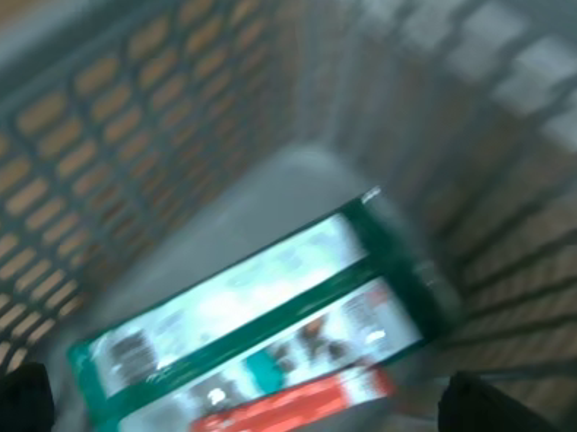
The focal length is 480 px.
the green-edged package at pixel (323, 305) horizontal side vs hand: right
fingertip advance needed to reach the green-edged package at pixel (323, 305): 26.6cm
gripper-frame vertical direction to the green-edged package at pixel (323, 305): down
